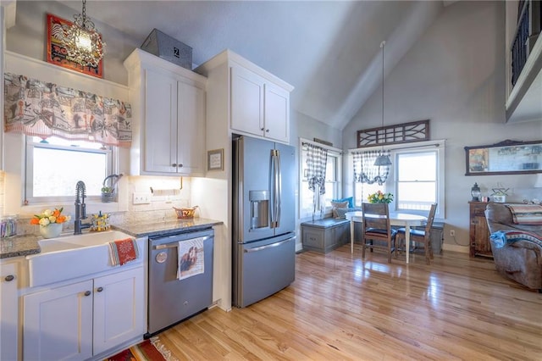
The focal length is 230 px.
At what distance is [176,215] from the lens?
108 inches

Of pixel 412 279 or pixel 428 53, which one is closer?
pixel 412 279

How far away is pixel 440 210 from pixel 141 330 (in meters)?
5.39

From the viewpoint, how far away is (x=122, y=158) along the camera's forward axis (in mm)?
2418

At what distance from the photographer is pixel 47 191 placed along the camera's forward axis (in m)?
2.07

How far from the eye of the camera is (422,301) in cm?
263

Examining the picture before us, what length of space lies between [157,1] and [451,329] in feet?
14.0

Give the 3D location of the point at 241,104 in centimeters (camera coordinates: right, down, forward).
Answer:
(-32, -84, 257)

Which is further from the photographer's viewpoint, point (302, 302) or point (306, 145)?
point (306, 145)

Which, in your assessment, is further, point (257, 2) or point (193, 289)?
point (257, 2)

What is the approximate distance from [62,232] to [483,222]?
19.3ft

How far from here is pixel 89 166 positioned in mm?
2314

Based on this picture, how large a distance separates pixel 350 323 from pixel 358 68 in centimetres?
467

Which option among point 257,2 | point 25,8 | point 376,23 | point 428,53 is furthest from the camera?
point 428,53

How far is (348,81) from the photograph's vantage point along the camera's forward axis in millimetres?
5004

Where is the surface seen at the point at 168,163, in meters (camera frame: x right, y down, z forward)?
(-1.07, -0.18, 2.42)

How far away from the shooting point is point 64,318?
1.57 m

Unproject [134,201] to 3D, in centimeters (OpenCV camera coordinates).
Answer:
(-146, 22, 249)

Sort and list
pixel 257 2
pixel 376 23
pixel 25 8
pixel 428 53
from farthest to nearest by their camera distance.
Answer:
pixel 428 53, pixel 376 23, pixel 257 2, pixel 25 8

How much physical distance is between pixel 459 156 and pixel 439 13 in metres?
2.94

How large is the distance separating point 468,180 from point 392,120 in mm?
1924

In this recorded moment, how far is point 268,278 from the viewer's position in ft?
8.81

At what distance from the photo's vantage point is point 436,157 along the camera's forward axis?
16.0ft
